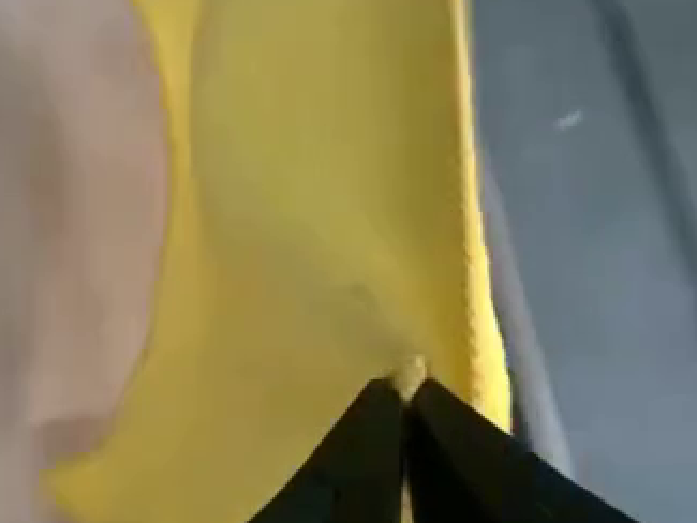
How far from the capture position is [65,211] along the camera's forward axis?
0.395 metres

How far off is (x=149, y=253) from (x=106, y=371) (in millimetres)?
74

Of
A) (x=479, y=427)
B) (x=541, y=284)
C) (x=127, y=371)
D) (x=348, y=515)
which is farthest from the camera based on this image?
(x=541, y=284)

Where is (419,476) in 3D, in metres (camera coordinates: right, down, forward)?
(0.009, 0.027, 0.087)

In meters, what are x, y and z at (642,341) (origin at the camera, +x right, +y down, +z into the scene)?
(0.730, 0.201, 1.724)

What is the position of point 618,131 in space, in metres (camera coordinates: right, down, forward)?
(0.743, -0.356, 1.935)

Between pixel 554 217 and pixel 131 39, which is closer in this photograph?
pixel 131 39

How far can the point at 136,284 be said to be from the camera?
39.7cm

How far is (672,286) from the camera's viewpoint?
1.831 m

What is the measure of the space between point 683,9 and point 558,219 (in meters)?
0.995

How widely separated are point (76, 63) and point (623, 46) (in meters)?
1.971

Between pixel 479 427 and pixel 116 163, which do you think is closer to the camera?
pixel 479 427

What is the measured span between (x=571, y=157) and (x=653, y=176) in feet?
0.920

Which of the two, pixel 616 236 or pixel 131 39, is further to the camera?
pixel 616 236

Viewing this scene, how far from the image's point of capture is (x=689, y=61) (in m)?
2.159

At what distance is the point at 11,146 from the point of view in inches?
15.60

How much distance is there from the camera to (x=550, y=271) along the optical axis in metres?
1.674

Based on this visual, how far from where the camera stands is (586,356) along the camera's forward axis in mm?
1636

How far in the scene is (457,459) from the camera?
7.5 cm

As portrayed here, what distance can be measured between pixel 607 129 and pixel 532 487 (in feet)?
6.601

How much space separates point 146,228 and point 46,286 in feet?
0.218

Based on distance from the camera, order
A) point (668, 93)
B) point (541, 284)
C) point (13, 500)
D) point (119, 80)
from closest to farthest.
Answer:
point (13, 500)
point (119, 80)
point (541, 284)
point (668, 93)

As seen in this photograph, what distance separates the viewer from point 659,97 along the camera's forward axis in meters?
2.052
